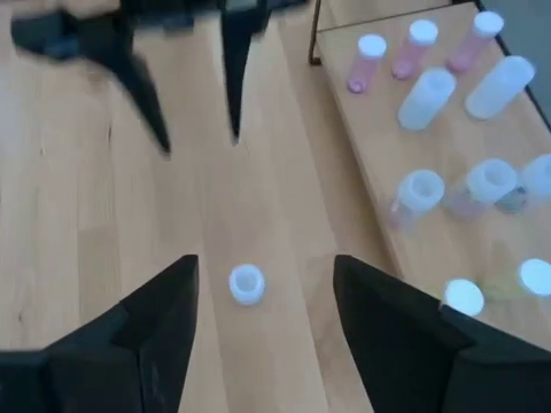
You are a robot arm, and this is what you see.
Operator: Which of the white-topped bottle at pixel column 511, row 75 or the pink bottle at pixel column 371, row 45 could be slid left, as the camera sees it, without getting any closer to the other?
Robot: the pink bottle
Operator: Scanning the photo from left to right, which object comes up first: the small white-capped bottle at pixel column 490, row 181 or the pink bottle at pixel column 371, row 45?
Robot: the pink bottle
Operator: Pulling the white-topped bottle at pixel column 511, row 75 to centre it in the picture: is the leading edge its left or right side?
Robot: left
